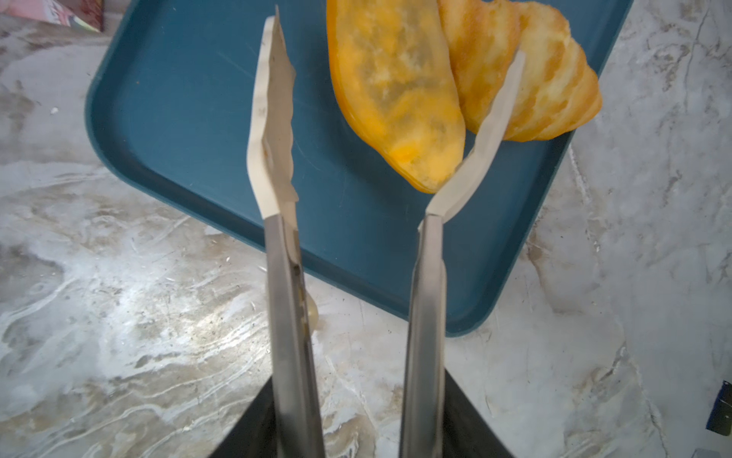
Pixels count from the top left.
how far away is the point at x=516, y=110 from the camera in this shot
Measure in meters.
0.149
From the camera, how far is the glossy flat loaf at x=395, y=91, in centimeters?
12.6
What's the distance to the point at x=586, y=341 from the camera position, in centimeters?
22.2
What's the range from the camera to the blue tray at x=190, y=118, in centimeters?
14.8
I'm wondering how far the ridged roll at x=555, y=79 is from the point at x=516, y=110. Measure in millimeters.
23
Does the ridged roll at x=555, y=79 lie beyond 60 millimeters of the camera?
yes
